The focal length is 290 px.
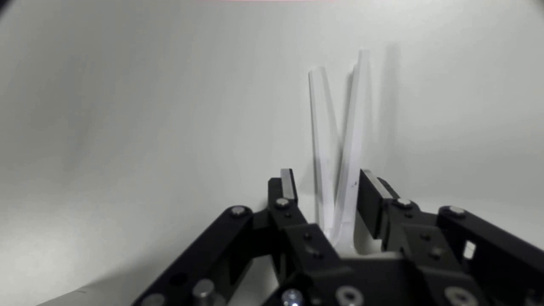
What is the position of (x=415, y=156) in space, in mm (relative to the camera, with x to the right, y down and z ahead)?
(84, 2, 166)

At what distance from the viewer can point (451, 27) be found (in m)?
0.164

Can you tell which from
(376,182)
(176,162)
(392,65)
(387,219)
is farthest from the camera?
(176,162)

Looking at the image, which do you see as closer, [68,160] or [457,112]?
[457,112]

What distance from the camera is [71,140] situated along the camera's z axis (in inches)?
8.15

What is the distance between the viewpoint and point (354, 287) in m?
0.073

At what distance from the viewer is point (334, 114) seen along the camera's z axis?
0.175m

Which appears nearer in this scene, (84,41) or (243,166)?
(243,166)

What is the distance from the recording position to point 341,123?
0.571ft

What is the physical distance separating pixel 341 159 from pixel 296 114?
0.128ft

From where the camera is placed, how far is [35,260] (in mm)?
210

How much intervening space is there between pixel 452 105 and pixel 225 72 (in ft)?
0.446

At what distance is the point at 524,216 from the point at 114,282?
0.250 meters

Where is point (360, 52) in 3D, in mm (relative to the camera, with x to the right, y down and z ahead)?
(55, -60, 173)

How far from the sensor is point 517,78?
6.20 inches

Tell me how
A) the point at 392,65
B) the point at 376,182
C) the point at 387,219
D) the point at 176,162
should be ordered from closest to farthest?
the point at 387,219 < the point at 376,182 < the point at 392,65 < the point at 176,162

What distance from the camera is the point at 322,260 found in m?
0.083

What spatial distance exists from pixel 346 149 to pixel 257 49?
8.4 centimetres

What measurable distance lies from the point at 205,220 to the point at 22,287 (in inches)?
5.91

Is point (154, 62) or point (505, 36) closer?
point (505, 36)

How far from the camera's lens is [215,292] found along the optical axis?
3.17 inches

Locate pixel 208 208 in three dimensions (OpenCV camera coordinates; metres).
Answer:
(-0.038, 0.036, 0.188)

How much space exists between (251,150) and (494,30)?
5.97 inches
